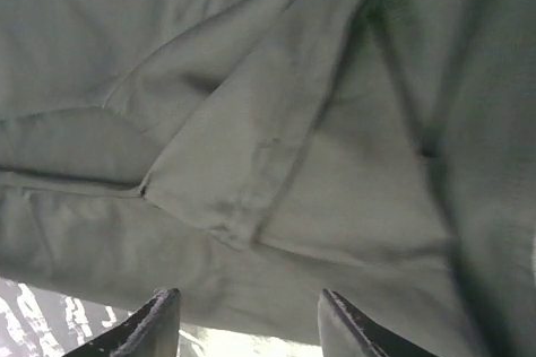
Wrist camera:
> Horizontally speaking, is the fabric seen at column 111, row 133 right of the tool tip? (yes/no)
no
> After a 30 cm push forward along its pointing axis, is the end effector still shy of the fabric seen at column 111, row 133? (yes/no)
no
